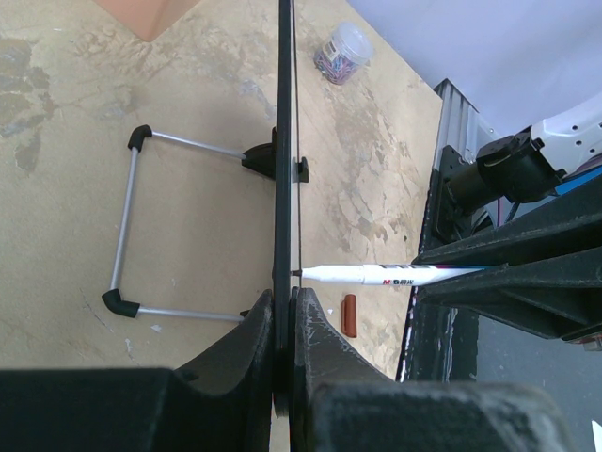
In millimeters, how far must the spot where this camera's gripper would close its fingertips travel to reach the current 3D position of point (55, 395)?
117

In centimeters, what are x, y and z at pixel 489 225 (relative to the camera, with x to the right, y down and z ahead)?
(29.1, -0.1, 61.2)

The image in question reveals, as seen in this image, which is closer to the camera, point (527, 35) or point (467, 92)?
point (527, 35)

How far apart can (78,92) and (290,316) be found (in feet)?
1.013

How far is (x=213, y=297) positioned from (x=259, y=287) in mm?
45

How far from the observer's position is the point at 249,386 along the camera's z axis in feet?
0.209

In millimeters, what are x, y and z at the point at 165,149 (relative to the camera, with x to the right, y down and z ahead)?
(-118, -67, 356)

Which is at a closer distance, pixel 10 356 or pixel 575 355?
pixel 10 356

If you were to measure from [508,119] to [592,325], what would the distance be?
721 millimetres

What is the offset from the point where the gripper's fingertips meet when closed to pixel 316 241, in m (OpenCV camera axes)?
(0.019, -0.010, 0.267)

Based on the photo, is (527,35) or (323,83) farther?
(527,35)

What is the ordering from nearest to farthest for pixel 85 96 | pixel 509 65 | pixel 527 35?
pixel 85 96 → pixel 527 35 → pixel 509 65

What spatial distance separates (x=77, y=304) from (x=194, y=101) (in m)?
0.219

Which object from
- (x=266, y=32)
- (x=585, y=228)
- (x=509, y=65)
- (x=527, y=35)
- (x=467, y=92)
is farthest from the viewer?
(x=467, y=92)

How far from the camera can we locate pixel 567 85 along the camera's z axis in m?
0.713

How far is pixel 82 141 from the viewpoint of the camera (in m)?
0.315

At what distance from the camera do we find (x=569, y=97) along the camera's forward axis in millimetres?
729

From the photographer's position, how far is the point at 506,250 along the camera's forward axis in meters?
0.188

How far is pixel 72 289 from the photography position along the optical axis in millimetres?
271

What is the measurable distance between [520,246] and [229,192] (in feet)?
0.851

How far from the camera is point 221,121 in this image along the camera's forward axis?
0.406 metres

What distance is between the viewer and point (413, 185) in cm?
56.7

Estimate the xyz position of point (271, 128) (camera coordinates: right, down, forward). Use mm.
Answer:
(-32, -106, 445)

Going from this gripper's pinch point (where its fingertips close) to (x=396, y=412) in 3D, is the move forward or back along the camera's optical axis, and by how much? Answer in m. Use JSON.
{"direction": "back", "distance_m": 0.117}

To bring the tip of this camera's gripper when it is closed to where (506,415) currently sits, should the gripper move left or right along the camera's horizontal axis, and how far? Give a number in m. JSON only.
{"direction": "right", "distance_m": 0.019}

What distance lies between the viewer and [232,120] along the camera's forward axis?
416mm

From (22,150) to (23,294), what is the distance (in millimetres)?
104
